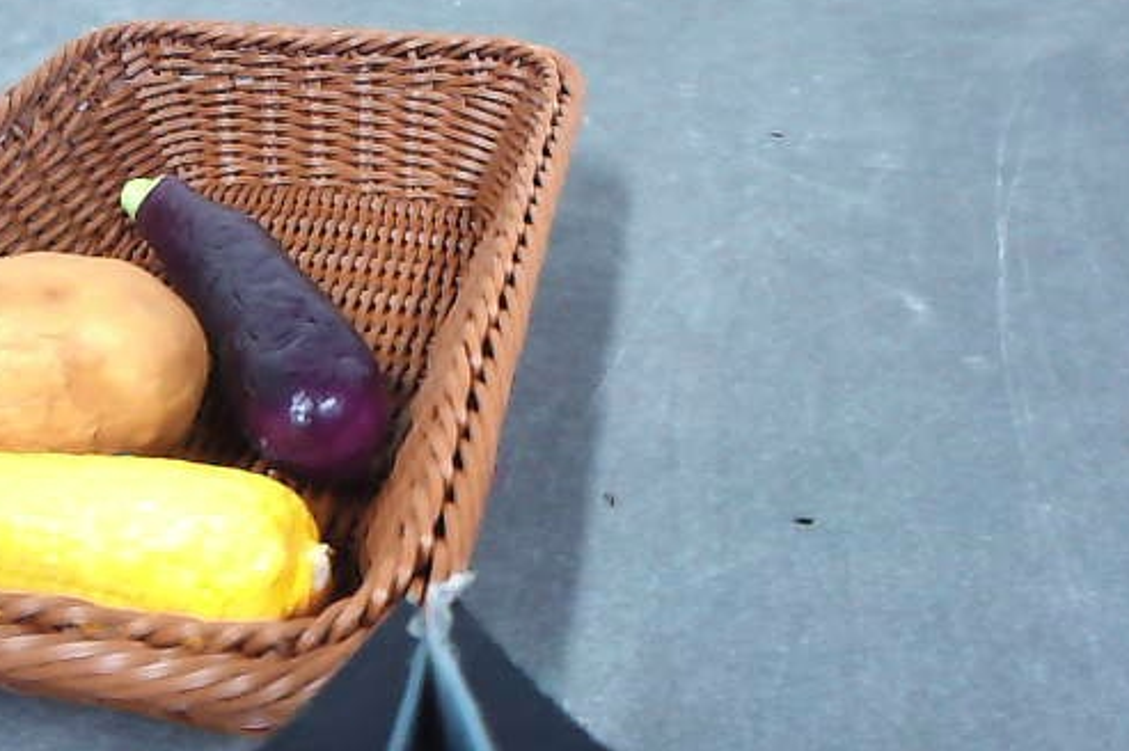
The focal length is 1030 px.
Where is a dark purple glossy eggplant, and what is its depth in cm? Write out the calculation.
Position in the image: (298, 372)
Opposite edges: (211, 346), (319, 289)
Apparent size = √((319 − 211)² + (346 − 289)²) = 122 px
Real size ≈ 3.2 cm
Distance = focal length × real size ÷ apparent size = 1030 × 3.2 ÷ 122 = 27.0 cm
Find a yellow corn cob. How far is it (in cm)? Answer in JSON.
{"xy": [106, 527], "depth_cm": 21.5}
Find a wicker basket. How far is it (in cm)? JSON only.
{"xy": [401, 159], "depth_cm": 39.8}
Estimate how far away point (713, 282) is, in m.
0.38
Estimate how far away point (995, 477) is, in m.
0.30
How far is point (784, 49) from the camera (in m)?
0.53
